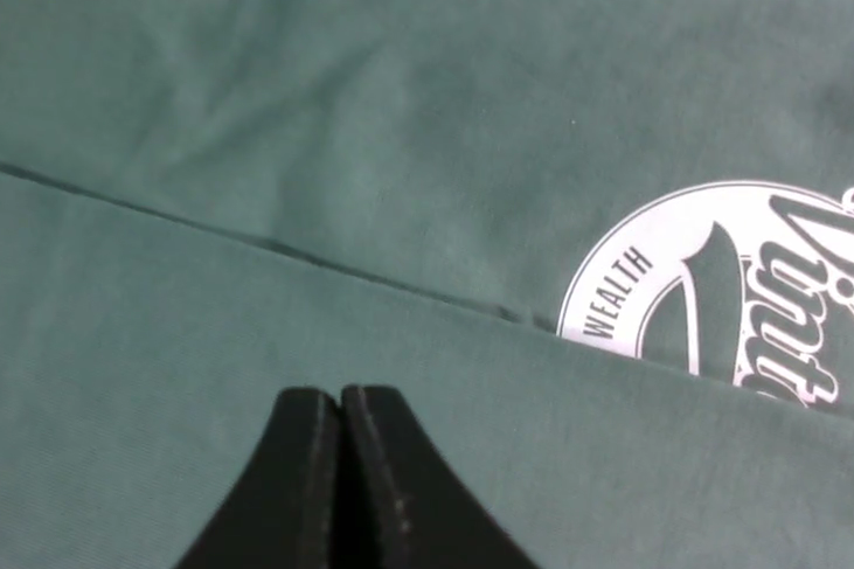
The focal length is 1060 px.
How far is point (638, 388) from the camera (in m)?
0.219
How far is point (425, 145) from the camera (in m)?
0.238
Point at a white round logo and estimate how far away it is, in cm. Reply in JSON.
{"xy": [750, 284], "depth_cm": 22.2}
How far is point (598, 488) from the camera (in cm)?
21.5
